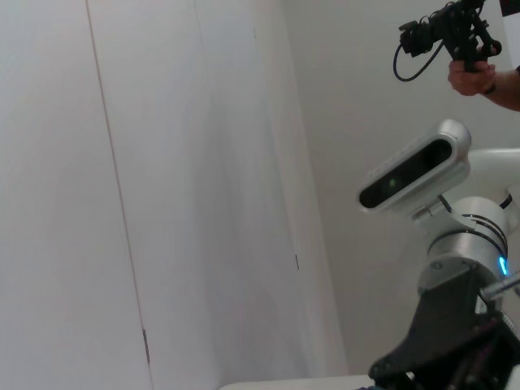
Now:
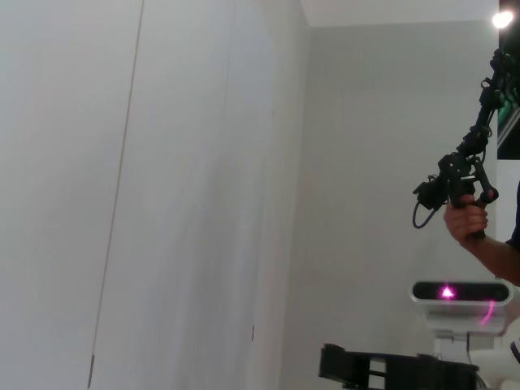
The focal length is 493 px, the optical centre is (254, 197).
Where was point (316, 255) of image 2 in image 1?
[340, 169]
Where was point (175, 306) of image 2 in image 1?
[213, 259]
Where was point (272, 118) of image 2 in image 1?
[256, 39]
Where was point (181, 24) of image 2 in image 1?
out of view
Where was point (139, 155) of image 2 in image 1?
[126, 115]
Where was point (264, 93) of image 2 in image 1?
[240, 14]
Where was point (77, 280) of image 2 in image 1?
[102, 262]
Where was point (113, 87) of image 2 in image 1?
[73, 47]
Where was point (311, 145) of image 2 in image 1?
[305, 57]
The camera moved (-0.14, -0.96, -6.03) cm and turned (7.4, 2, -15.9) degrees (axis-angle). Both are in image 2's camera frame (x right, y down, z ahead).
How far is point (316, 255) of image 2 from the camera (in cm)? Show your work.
Match in image 1: (340, 169)
Lens distortion: small
Corrected for the turn = (340, 169) rotated by (-7.4, -2, 15.9) degrees = (318, 254)
Disparity in x = 318 - 316 = 2 px, too small to triangulate
Depth ≈ 177.3 cm
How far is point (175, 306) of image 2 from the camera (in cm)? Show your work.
Match in image 1: (213, 259)
Lens distortion: small
Corrected for the turn = (213, 259) rotated by (-7.4, -2, 15.9) degrees = (170, 308)
Disparity in x = 170 - 175 = -5 px, too small to triangulate
Depth ≈ 92.2 cm
